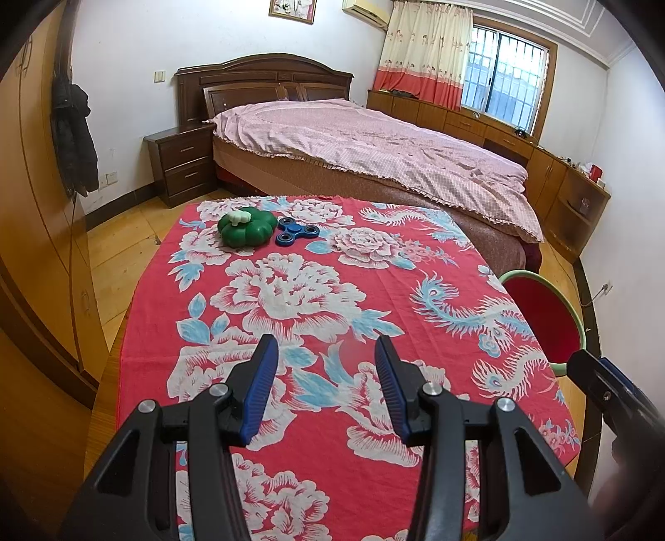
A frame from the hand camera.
farther from lens, pixel 249,277 or pixel 535,196 - Pixel 535,196.
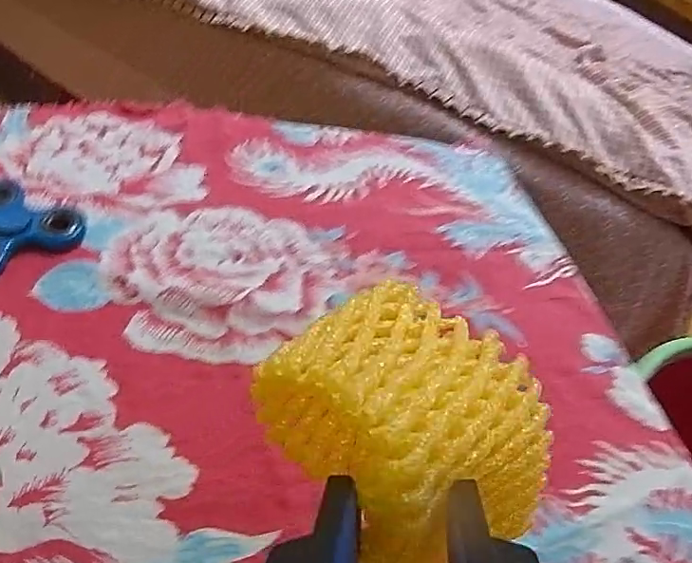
farther from lens, pixel 475,300 or pixel 607,256 - Pixel 607,256.
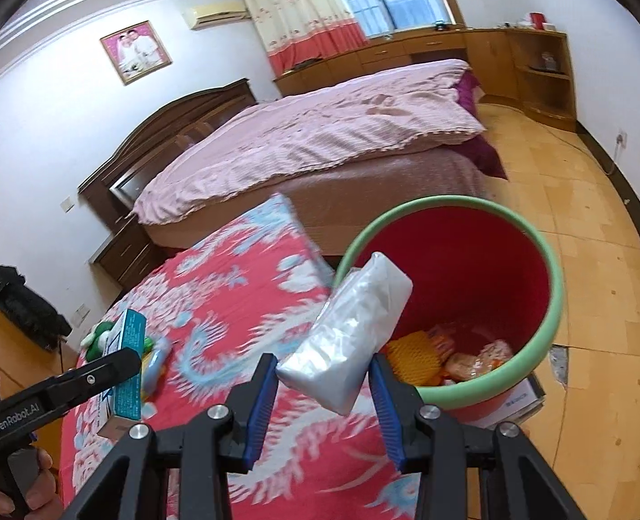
farther from lens, pixel 230,434 or pixel 369,160 - Pixel 369,160.
